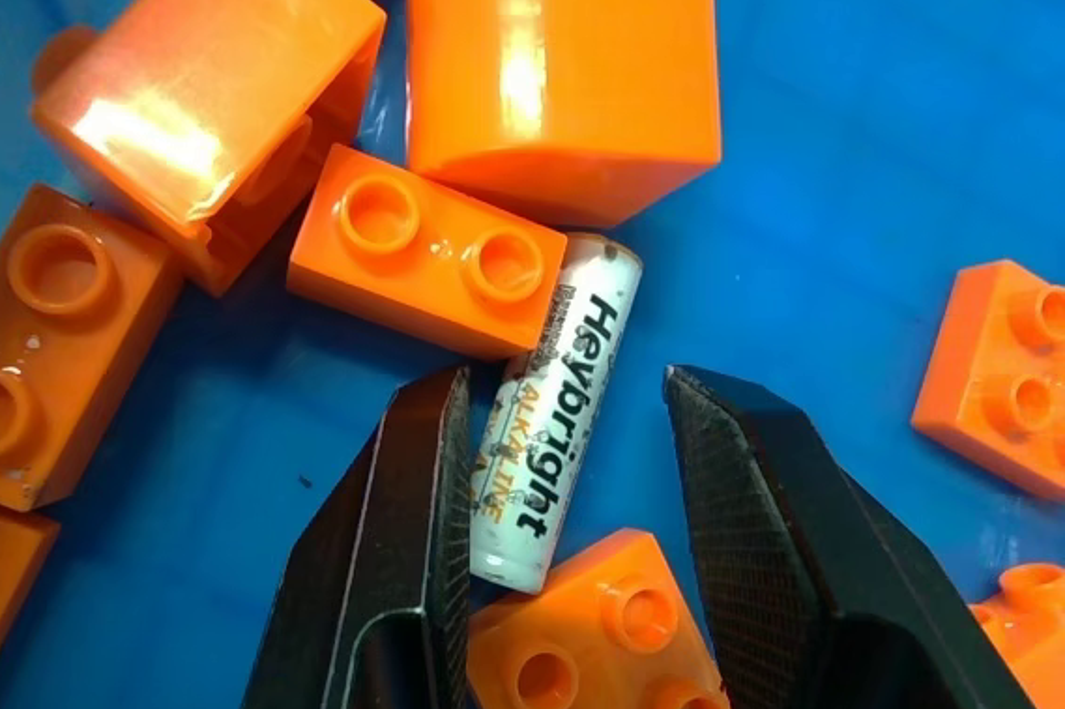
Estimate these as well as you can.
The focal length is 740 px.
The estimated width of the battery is 1.4 centimeters.
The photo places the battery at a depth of 10.1 centimeters.
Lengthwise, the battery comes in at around 5.0 centimeters.
